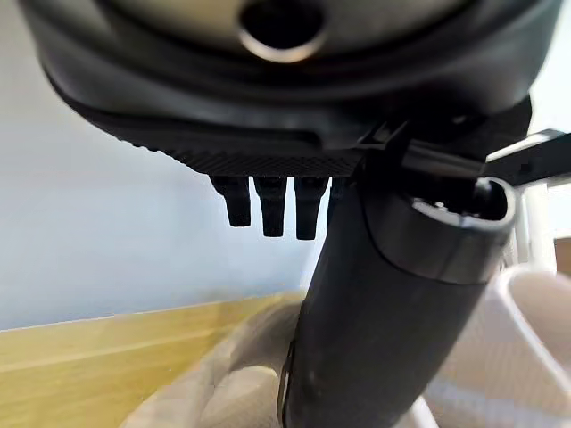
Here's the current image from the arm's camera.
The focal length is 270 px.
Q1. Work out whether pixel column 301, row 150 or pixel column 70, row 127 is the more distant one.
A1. pixel column 70, row 127

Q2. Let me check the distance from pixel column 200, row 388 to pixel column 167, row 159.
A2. 7.1 inches

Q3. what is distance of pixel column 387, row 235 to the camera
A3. 2.4 inches

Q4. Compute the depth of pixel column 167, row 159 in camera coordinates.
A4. 8.6 inches

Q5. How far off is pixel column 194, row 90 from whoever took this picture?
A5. 2.0 inches

